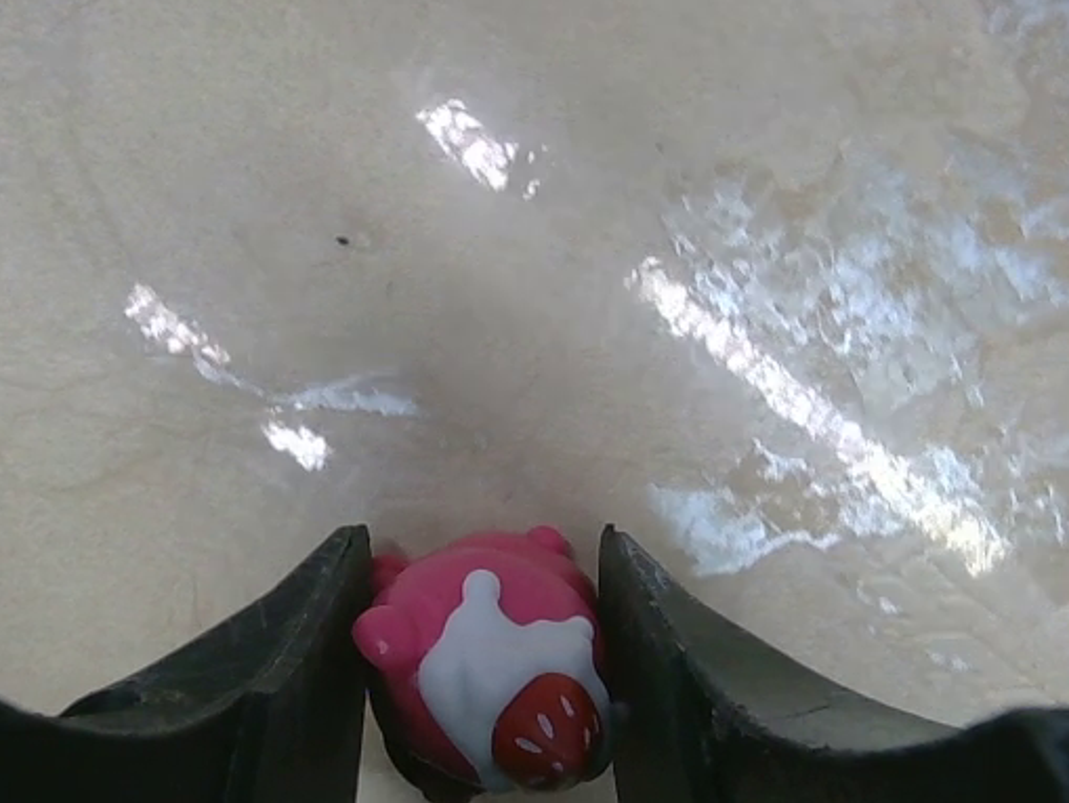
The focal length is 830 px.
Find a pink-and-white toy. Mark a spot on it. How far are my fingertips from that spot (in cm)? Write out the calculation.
Where the fingertips would meet: pixel (487, 549), depth ≈ 14.9 cm
Pink-and-white toy: pixel (475, 635), depth ≈ 11.0 cm
Ahead = object depth - fingertip depth = 11.0 - 14.9 = -3.9 cm
Right of the fingertips ≈ -0.1 cm
Down from the fingertips ≈ 0.7 cm
Distance = √(ahead² + right² + down²) = √((-3.9)² + (-0.1)² + 0.7²) = 4.0 cm
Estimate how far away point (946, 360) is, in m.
0.15
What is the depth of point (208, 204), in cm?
15.7
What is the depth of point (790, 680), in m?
0.08
